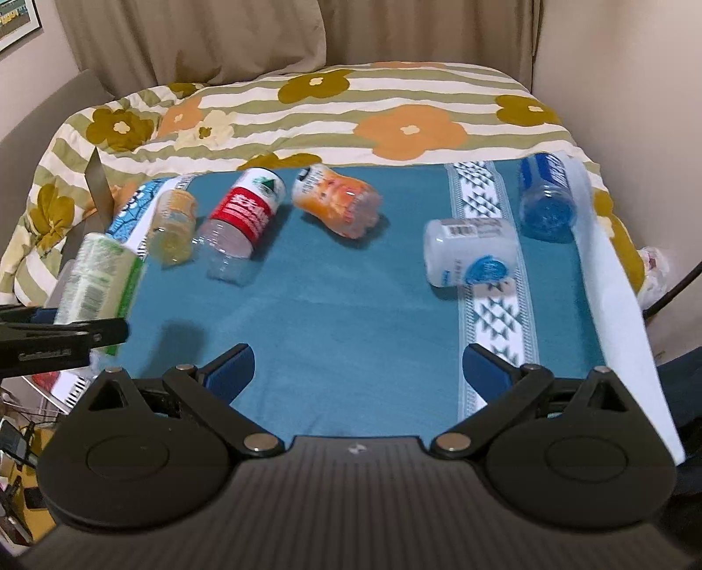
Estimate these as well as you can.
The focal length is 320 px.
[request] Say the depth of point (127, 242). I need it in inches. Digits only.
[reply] 15.7
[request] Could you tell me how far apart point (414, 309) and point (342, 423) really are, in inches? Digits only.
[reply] 4.6
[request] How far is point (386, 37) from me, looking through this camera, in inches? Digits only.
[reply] 45.0
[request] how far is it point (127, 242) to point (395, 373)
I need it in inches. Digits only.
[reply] 16.4
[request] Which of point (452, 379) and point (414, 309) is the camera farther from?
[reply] point (414, 309)
